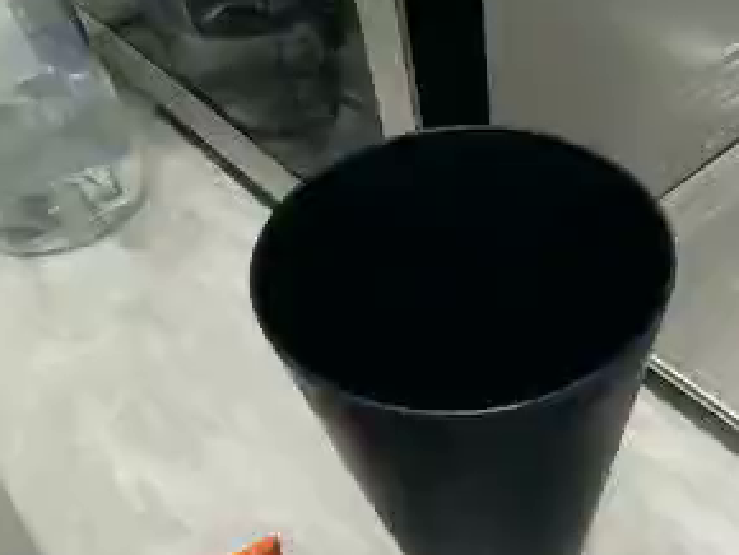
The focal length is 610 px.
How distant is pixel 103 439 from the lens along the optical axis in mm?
326

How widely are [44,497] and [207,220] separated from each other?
19.7 centimetres

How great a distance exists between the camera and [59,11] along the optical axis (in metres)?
0.411

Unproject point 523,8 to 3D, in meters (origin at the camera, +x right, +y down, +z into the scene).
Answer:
(0.051, -0.084, 0.211)

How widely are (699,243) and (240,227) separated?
28.6cm

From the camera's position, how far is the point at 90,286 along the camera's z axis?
1.351ft

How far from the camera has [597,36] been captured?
240 mm

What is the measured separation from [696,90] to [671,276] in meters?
0.235

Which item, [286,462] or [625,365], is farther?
[286,462]

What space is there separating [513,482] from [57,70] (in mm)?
377

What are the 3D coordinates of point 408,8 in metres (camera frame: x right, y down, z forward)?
(0.013, -0.072, 0.190)

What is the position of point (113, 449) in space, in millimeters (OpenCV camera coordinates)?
(-121, 85, 321)

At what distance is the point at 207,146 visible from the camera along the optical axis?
0.502m

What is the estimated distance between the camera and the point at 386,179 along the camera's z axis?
0.167 meters

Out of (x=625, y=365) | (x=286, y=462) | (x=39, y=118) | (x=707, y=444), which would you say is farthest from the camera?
(x=39, y=118)

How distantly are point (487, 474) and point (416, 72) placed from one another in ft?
0.429

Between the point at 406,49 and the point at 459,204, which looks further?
the point at 406,49

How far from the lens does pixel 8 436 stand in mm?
339

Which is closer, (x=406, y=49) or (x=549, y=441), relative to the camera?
(x=549, y=441)

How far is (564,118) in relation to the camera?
0.250 m

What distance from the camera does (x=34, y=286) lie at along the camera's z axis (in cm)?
41.9

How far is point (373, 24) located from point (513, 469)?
0.144 m

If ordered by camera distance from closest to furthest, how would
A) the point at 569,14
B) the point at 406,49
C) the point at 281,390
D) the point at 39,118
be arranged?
the point at 406,49, the point at 569,14, the point at 281,390, the point at 39,118
